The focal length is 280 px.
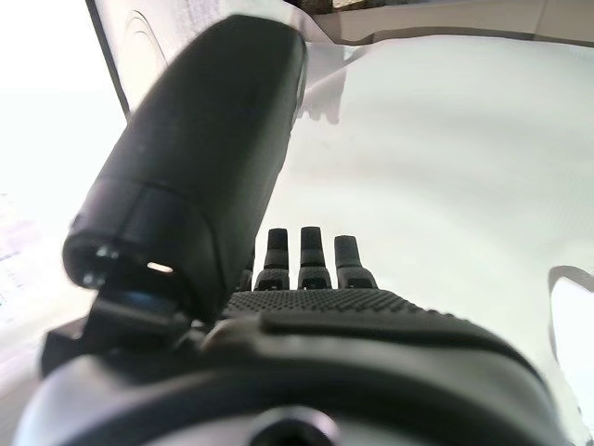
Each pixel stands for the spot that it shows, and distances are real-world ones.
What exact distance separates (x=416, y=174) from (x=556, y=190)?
0.121 m

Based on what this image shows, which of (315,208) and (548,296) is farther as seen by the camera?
(315,208)

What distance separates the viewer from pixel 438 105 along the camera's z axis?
0.321 meters

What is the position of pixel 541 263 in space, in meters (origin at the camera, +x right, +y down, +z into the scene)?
(0.249, 0.040, 0.261)

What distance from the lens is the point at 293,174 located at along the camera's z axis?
0.459 m

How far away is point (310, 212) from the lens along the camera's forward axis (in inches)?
17.68

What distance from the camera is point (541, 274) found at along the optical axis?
0.860 ft

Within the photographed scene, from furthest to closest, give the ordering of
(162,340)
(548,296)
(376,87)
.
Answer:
(376,87), (548,296), (162,340)

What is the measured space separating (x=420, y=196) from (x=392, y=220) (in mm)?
44

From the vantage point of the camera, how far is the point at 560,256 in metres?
0.250

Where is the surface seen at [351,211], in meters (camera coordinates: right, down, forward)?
(0.110, -0.013, 0.396)

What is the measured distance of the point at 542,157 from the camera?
261 millimetres

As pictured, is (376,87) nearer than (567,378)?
No

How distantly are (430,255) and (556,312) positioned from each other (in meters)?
0.117

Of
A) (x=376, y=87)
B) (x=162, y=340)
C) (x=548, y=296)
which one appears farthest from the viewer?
(x=376, y=87)

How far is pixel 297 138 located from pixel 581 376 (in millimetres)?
417

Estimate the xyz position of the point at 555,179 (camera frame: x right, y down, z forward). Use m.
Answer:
(0.255, -0.037, 0.253)

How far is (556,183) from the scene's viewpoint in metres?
0.253

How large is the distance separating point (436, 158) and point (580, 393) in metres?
0.266

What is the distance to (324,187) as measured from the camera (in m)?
0.421

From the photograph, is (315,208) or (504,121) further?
(315,208)

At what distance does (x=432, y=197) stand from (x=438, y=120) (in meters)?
0.087

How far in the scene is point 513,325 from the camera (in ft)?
0.962
